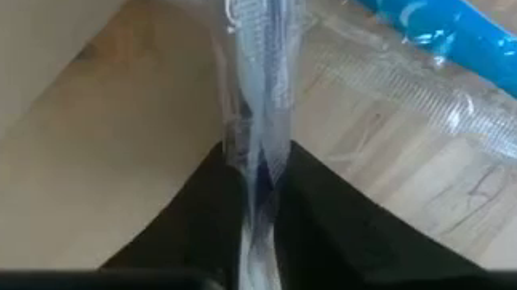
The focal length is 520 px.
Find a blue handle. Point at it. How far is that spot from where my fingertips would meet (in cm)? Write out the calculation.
Where the fingertips would meet: pixel (261, 164), depth ≈ 11.0 cm
Blue handle: pixel (439, 21), depth ≈ 10.0 cm
Forward = object depth - fingertip depth = 10.0 - 11.0 = -1.0 cm
Right of the fingertips ≈ 3.4 cm
Down from the fingertips ≈ -2.9 cm
Distance = √(forward² + right² + down²) = √((-1.0)² + 3.4² + (-2.9)²) = 4.6 cm
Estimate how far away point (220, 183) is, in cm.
8.3
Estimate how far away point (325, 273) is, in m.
0.067
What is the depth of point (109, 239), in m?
0.108
